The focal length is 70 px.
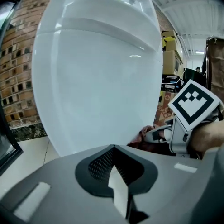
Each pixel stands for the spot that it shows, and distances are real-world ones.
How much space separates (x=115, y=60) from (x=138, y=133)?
0.658 ft

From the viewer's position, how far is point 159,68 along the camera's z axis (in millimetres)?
148

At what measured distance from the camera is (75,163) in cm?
5.3

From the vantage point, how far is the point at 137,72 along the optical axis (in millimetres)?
114

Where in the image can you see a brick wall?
(16, 82)

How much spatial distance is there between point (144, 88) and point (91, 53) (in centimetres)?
12.4

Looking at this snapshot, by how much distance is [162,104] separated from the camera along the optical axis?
433 millimetres

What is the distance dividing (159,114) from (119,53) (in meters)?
0.530

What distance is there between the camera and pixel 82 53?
6.4 centimetres

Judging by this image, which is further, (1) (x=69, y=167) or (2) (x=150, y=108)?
(2) (x=150, y=108)

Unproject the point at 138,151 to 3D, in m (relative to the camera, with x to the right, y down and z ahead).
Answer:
(0.035, 0.052, 0.079)

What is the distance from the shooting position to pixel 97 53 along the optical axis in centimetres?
7.1

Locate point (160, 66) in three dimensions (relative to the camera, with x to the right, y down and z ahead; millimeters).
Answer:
(138, -131, 149)

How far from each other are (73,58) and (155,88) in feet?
0.654

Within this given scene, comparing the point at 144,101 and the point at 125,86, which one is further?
the point at 144,101

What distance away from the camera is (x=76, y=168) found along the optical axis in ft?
0.154

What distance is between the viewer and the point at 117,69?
0.093 m

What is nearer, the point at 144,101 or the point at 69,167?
the point at 69,167
